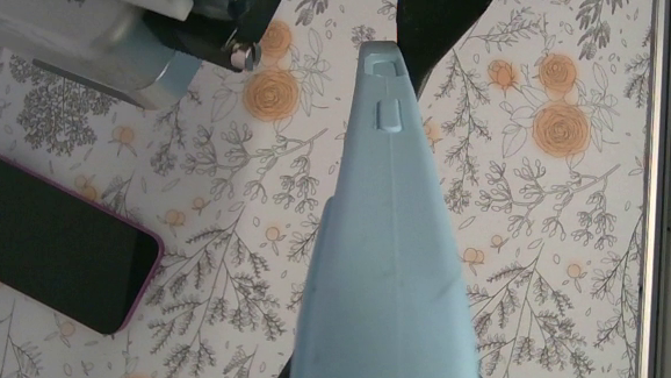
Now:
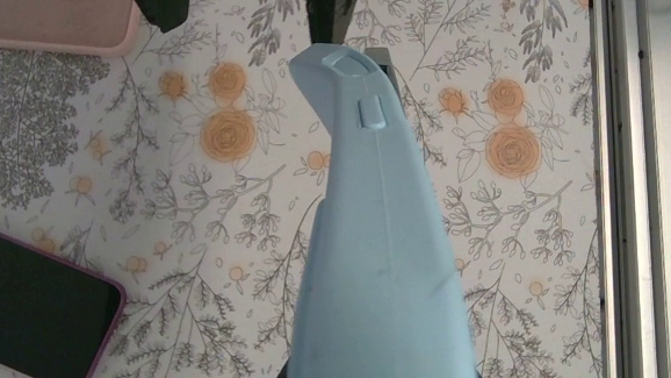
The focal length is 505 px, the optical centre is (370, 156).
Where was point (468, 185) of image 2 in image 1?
[512, 161]
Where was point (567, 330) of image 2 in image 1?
[602, 315]
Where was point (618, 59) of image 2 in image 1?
out of view
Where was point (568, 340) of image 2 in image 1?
[602, 324]
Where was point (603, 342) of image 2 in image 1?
[638, 330]
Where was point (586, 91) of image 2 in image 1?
[643, 72]
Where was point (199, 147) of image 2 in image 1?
[241, 104]
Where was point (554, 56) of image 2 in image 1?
[612, 33]
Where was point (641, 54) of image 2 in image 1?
out of view
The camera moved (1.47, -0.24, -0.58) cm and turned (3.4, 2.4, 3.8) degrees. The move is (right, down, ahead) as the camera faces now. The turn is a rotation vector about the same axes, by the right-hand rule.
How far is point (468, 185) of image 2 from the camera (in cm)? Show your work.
Match in image 1: (512, 161)
Lens distortion: small
Corrected for the turn = (512, 161) rotated by (-3.4, -2.4, -3.8) degrees = (491, 182)
Parallax in x = 491 − 468 = 23 px
Pixels from centre = 491 − 370 = 121 px
Depth = (focal length × move right − pixels from centre × move ahead) / parallax = (505 × 1.47 − 121 × (-0.58)) / 23 = (742.35 − (-70.18)) / 23 = 812.53 / 23 = 35.3 cm
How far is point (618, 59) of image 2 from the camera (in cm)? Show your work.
Match in image 1: out of view, so can't triangulate
Depth by eye ≈ 37.7 cm
